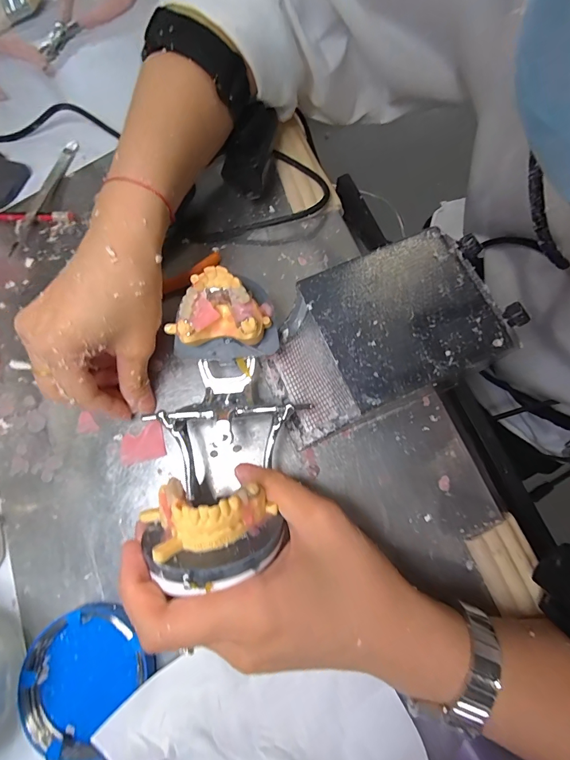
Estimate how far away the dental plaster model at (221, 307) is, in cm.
24.2
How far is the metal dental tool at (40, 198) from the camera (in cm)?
33.2
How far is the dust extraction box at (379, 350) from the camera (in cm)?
23.8
